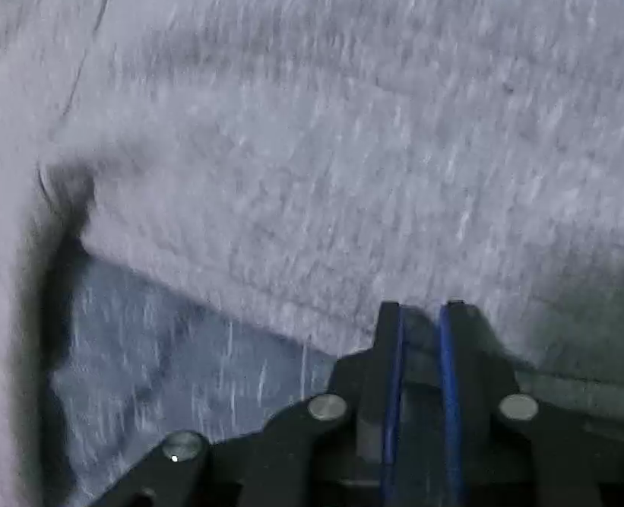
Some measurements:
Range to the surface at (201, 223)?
5.3 inches
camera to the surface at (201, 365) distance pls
5.9 inches
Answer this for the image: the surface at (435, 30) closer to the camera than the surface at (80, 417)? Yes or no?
yes
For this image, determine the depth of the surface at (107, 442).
6.2 inches
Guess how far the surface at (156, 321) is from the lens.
6.4 inches
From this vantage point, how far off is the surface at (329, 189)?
4.8 inches
